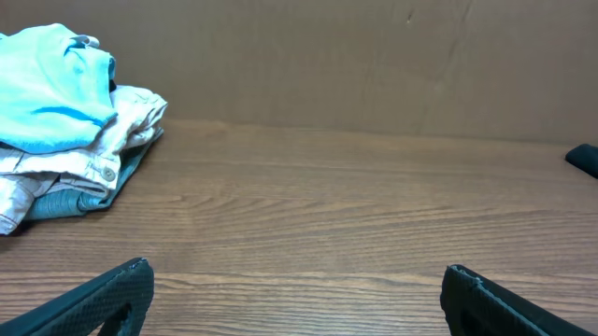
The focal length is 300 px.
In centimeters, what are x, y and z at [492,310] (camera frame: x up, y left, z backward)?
(-3.4, -4.6, -7.2)

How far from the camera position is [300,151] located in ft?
1.740

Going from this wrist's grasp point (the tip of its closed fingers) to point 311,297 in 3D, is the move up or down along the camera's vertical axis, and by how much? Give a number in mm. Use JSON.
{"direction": "down", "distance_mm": 86}

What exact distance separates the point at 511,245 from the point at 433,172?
6.78 inches

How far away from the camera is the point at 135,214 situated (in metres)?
0.350

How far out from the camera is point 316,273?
306 millimetres

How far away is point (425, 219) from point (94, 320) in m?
0.398

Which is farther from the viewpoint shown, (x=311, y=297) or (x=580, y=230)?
(x=580, y=230)

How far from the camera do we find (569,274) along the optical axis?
34.4 centimetres

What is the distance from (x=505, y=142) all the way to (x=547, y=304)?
473 mm

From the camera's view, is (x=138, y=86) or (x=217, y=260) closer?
(x=217, y=260)

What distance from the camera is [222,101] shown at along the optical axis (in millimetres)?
579

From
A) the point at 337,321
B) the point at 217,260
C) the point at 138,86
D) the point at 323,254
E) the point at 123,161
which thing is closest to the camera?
the point at 337,321

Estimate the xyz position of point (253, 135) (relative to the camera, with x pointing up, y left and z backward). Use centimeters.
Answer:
(6.1, 8.6, -56.5)

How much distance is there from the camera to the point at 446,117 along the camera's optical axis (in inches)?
25.32

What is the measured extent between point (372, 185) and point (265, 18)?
1.064 feet

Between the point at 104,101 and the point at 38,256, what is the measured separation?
0.572ft

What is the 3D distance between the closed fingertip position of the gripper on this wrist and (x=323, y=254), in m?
0.244

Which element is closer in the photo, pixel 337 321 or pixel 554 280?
pixel 337 321

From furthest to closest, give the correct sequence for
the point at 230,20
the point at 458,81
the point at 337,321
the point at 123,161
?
the point at 458,81, the point at 230,20, the point at 123,161, the point at 337,321

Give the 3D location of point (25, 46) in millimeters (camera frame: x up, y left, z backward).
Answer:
(136, 304, -333)

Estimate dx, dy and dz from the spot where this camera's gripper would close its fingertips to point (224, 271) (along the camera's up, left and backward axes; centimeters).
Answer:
(-6.7, 7.3, -20.2)

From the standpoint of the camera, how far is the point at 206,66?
0.539 meters

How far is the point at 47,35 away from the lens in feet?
1.160

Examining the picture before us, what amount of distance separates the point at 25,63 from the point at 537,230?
0.648 m

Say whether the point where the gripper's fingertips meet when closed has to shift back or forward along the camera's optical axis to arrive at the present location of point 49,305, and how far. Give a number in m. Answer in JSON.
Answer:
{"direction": "back", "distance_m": 0.031}

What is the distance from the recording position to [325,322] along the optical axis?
0.263m
